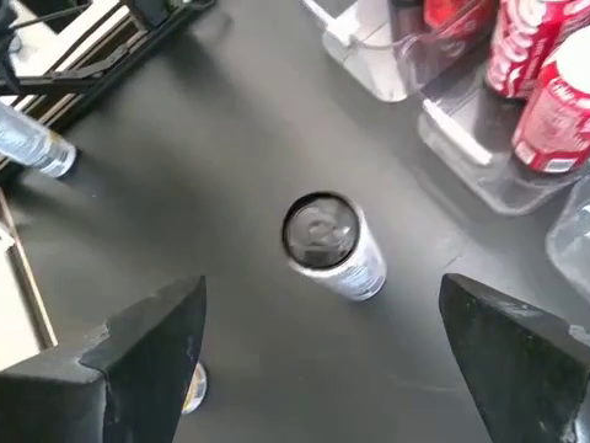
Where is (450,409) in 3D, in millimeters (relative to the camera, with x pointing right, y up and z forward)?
(135, -163, 348)

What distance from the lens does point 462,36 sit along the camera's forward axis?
420mm

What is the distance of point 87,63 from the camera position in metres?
0.602

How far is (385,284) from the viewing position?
1.293ft

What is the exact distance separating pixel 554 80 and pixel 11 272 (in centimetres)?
65.7

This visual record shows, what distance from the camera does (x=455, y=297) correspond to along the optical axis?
0.322 feet

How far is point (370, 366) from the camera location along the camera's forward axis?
37.7cm

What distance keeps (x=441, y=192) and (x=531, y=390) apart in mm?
352

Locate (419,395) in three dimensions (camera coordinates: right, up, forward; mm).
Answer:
(111, -156, 357)

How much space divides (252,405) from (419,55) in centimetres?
37.3

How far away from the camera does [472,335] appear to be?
0.090 m

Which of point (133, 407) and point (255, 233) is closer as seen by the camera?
point (133, 407)

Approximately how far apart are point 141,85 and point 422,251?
1.480ft

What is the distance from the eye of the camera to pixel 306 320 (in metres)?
0.406

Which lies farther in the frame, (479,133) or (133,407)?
(479,133)

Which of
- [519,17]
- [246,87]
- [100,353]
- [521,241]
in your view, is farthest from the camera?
[246,87]

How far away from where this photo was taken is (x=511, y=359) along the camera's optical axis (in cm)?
7.8

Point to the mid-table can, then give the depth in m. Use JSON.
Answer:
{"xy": [330, 246], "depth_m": 0.257}
